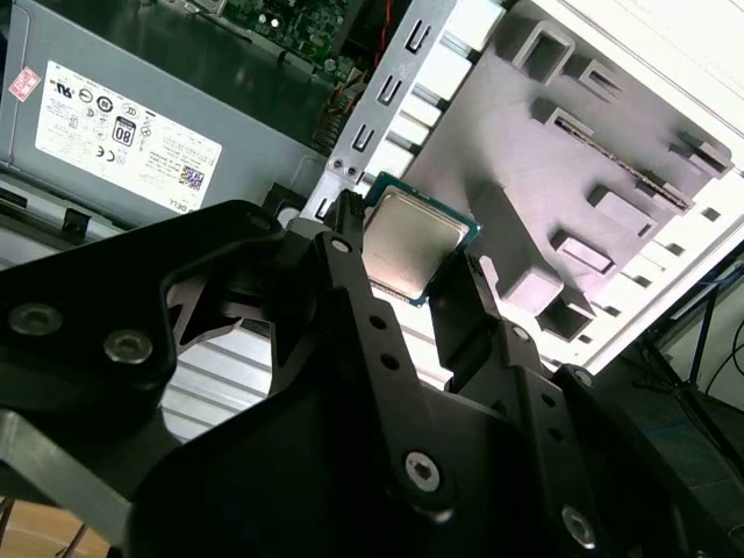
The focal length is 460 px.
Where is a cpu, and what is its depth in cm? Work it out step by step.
Position in the image: (409, 242)
Endpoints: (383, 287), (431, 198)
Span in the image = √((431 - 383)² + (287 - 198)²) = 101 px
Actual span ≈ 3.4 cm
Depth = focal length · actual span / span in the image = 460 · 3.4 / 101 = 15.5 cm
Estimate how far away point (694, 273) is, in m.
0.43
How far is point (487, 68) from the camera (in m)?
0.33
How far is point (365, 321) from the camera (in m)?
0.09
